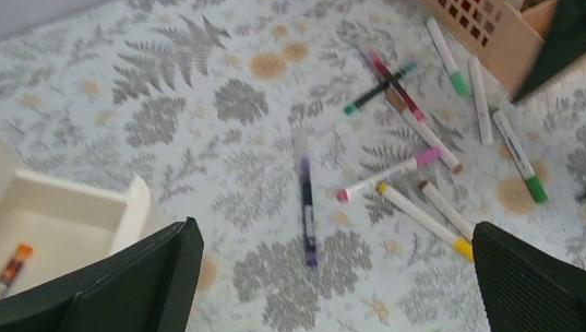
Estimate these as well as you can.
(1) From where the camera sits, does the surface at (79, 312) lie nearer than the surface at (73, 214)?
Solution: yes
(2) Need depth of the surface at (102, 54) from the camera. [centimetres] No need to be exact. Spell it out.
Solution: fifty-five centimetres
(3) The surface at (571, 151) is how far from the camera in centimetres? No need to be exact. Spell it out.
Solution: fifty-one centimetres
(4) depth of the surface at (526, 39)
[centimetres] No need to be exact. Spell it out.
Solution: forty-nine centimetres
(5) Where along the depth axis is the surface at (78, 85), counting from the camera in centimetres? No need to be exact. Spell it out.
Solution: fifty-three centimetres
(6) Could you work out the distance between the surface at (102, 54) and the surface at (203, 178) in centimetres? No need to be exact. Spell it out.
Solution: twenty centimetres
